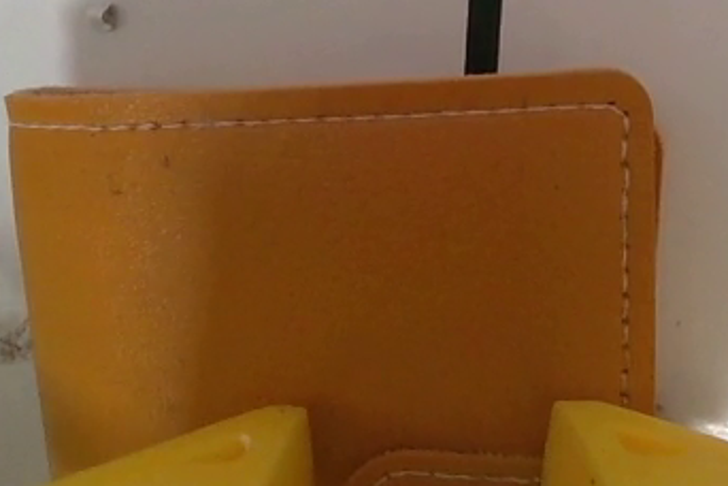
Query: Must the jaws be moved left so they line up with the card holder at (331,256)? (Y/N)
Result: Y.
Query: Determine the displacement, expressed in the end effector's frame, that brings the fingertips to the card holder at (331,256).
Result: 1.1 cm left, then 2.0 cm up, then 0.7 cm forward.
